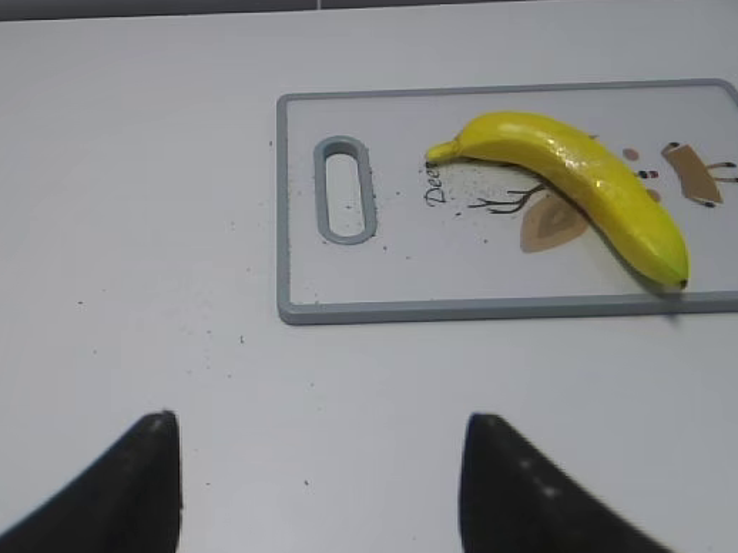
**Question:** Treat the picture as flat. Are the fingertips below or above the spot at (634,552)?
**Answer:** Above

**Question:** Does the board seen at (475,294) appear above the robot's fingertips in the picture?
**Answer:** Yes

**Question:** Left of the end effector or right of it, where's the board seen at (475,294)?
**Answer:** Right

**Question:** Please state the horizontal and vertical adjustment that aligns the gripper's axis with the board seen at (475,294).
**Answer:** Right: 9.9 cm and down: 8.7 cm

